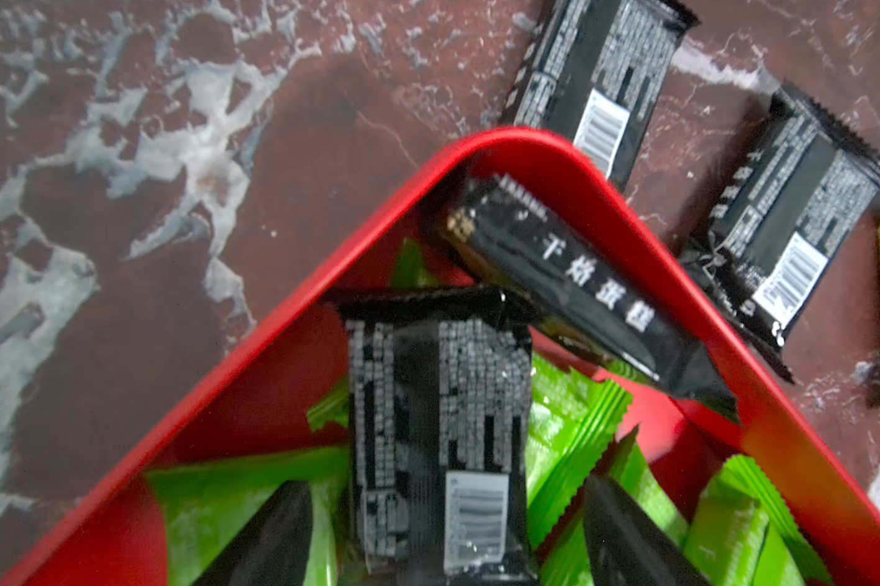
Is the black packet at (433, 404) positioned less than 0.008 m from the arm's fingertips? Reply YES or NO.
NO
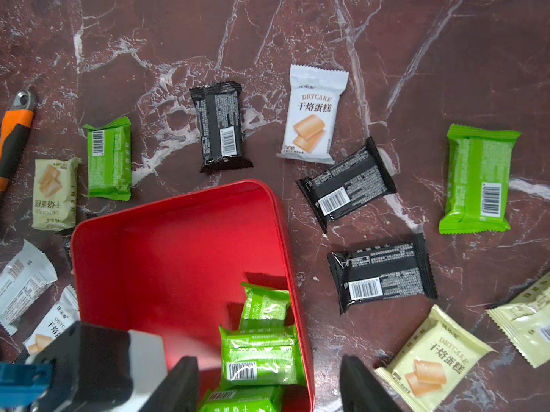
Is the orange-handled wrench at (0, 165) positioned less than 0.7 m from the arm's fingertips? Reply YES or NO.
YES
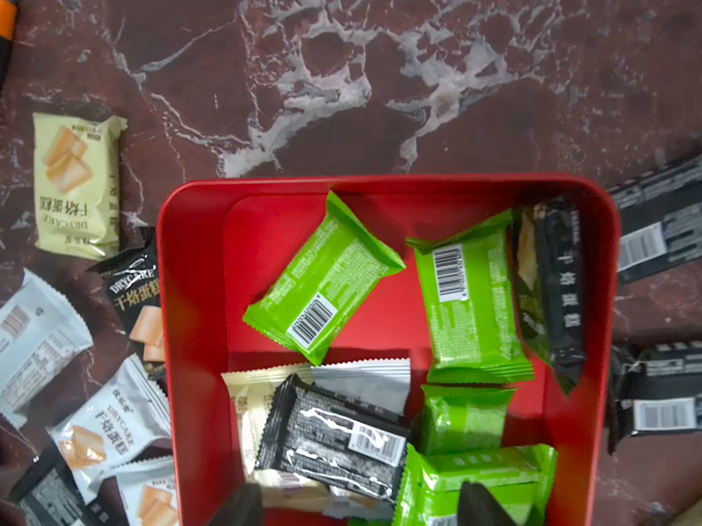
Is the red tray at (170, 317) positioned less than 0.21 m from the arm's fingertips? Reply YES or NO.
YES
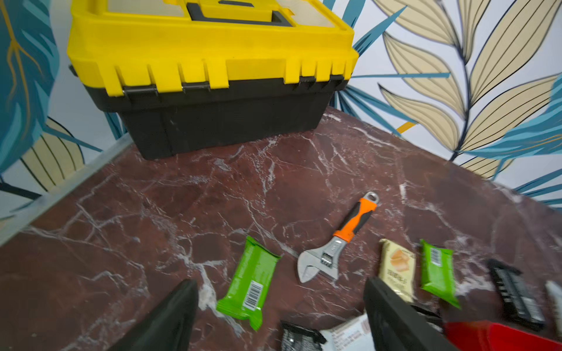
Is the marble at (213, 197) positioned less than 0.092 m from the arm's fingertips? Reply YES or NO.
NO
